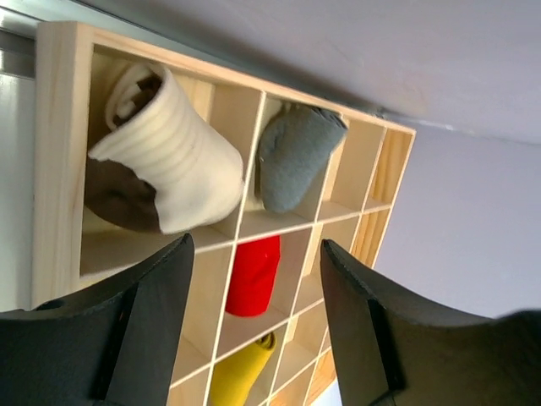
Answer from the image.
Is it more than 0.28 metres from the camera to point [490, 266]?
yes
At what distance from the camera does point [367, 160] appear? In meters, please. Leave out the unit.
0.391
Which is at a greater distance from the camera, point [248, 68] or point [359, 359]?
point [248, 68]
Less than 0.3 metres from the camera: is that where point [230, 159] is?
yes
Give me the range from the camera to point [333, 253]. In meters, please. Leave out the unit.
0.122
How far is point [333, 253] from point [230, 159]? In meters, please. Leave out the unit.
0.092
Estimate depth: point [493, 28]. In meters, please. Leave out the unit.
0.100
